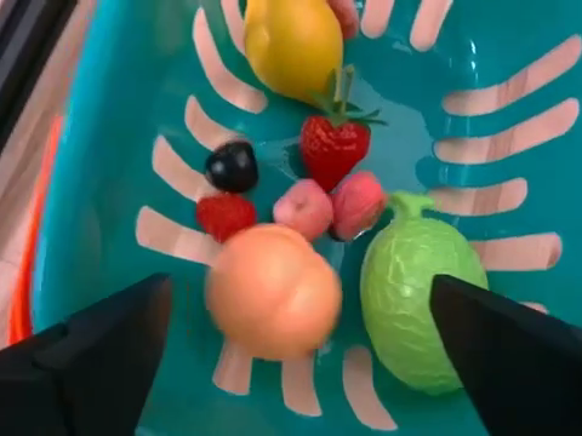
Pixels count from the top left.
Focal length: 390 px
<question>Sweeping a vertical line from the image's left edge toward its right, would it reach the bumpy green fruit near (420, 285) before the yellow lemon?</question>
<answer>No</answer>
<question>If the robot was trying to centre the bumpy green fruit near (420, 285), did its aim overshoot to the left?</question>
<answer>Yes</answer>
<question>If the photo is flipped horizontally, on which side of the dark berry would the strawberry near (335, 143) appear: right or left?</question>
<answer>Left</answer>
<question>After a left-right flip of the image, is the dark berry to the left or right of the strawberry near (335, 143)?</question>
<answer>Right</answer>
